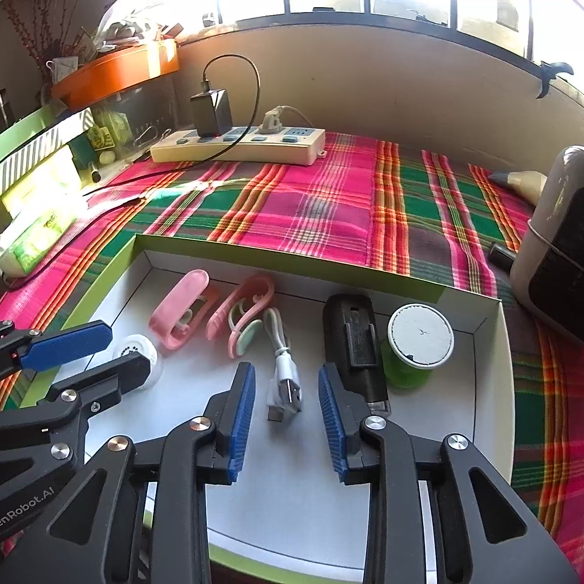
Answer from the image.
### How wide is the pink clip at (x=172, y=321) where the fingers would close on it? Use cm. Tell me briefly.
About 2.5 cm across.

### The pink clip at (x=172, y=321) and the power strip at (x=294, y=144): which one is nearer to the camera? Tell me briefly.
It's the pink clip.

